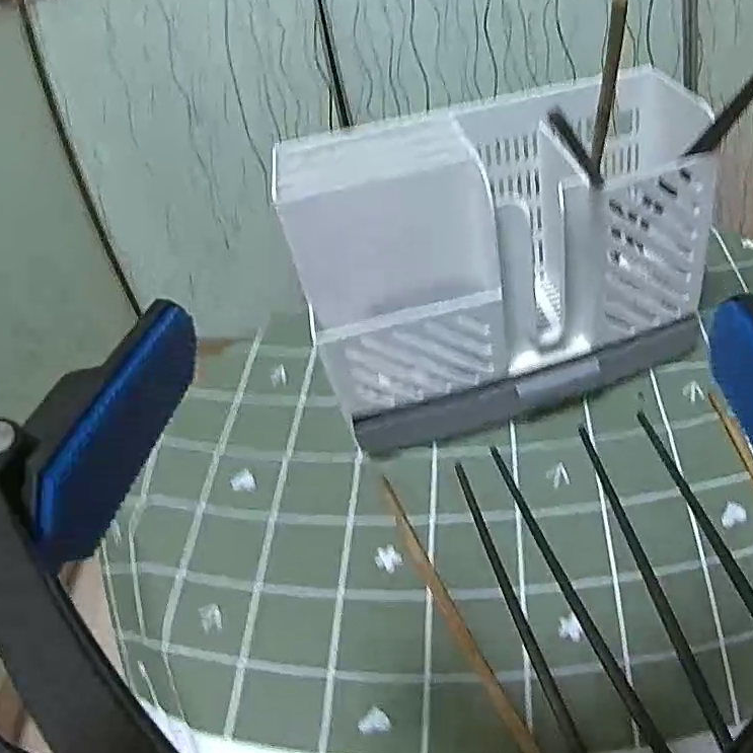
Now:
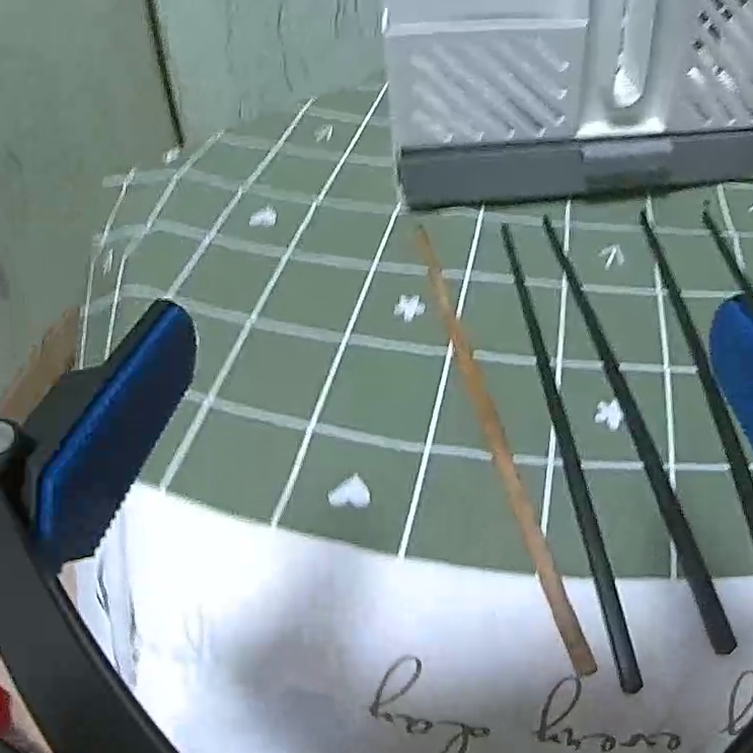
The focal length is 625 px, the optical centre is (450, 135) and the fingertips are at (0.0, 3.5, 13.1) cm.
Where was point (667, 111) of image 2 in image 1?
[591, 332]
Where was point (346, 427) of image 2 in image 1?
[358, 670]
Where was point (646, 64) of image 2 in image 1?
[564, 302]
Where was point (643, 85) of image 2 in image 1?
[564, 318]
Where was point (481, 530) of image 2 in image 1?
[481, 734]
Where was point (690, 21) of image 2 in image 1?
[601, 261]
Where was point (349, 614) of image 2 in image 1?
out of view
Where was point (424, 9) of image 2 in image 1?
[348, 307]
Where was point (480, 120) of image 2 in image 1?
[419, 382]
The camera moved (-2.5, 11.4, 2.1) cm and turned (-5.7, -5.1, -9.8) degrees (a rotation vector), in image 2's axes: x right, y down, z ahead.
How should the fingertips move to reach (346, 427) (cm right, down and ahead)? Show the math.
Same point in image 1: (358, 670)
Lens distortion: too large to triangulate
Depth ≈ 23.2 cm
Right of the camera ≈ -4.3 cm
Down from the camera ≈ 11.9 cm
From the fingertips = (right, down, depth) - fingertips = (-4.3, 11.9, 23.2) - (0.0, 3.5, 13.1) = (-4.3, 8.4, 10.1) cm
Between the fingers? no
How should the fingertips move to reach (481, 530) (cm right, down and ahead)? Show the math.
Same point in image 1: (481, 734)
Lens distortion: too large to triangulate
Depth ≈ 19.3 cm
Right of the camera ≈ 1.1 cm
Down from the camera ≈ 14.3 cm
From the fingertips = (right, down, depth) - fingertips = (1.1, 14.3, 19.3) - (0.0, 3.5, 13.1) = (1.1, 10.8, 6.2) cm
Between the fingers? no
